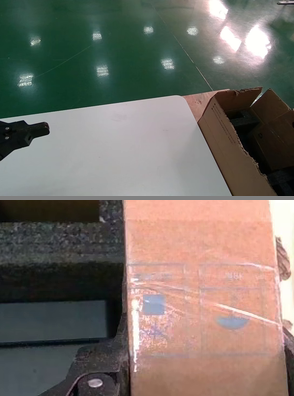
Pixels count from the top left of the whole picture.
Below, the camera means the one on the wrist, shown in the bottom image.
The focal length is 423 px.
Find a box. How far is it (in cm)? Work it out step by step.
Position in the image: (204, 378)
Endpoints: (130, 360), (283, 346)
Size in pixels = √((283 - 130)² + (360 - 346)²) = 154 px
True size ≈ 5.1 cm
Depth = focal length · true size / size in pixels = 423 · 5.1 / 154 = 14.0 cm
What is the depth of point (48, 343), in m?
0.403
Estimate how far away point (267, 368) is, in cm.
14.0
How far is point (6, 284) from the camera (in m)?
0.365
